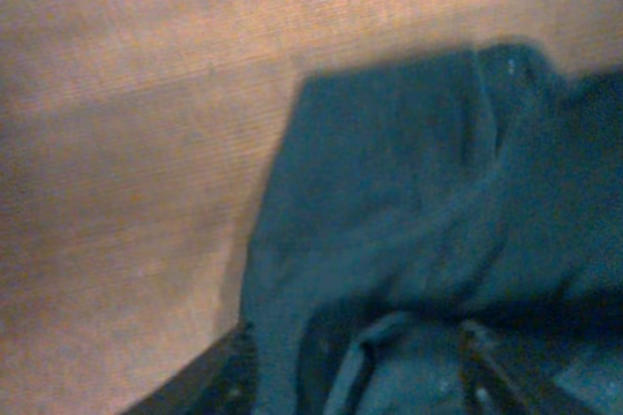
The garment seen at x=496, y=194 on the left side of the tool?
no
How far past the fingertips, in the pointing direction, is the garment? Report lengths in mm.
111
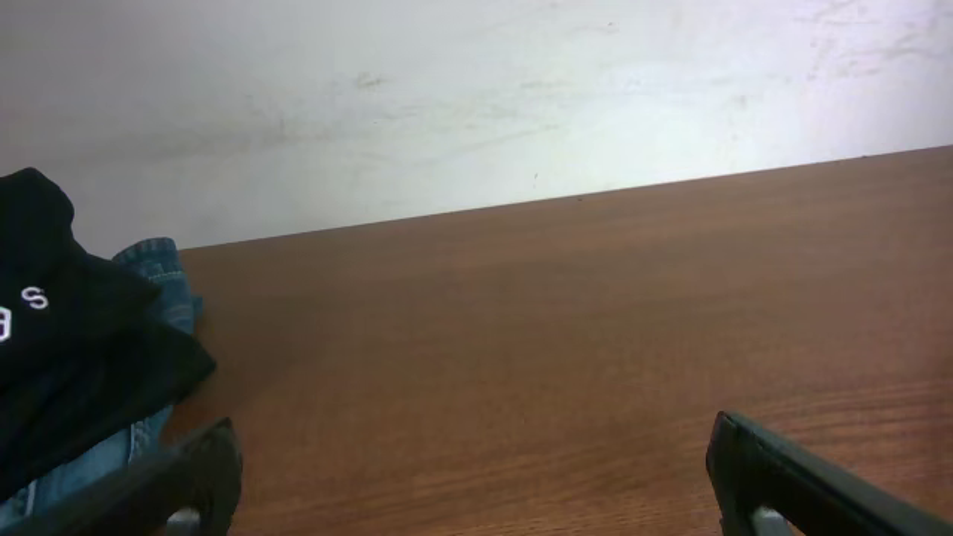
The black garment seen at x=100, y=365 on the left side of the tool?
yes
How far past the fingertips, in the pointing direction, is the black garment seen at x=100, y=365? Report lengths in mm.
149
